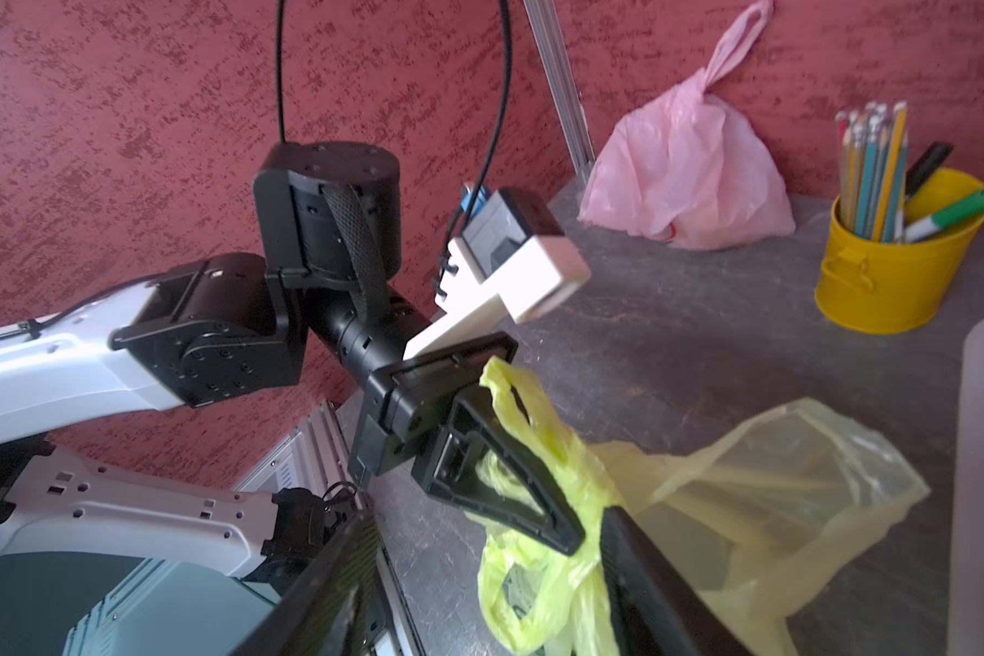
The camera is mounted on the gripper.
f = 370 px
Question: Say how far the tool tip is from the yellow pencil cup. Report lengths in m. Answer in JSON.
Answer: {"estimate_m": 0.439}

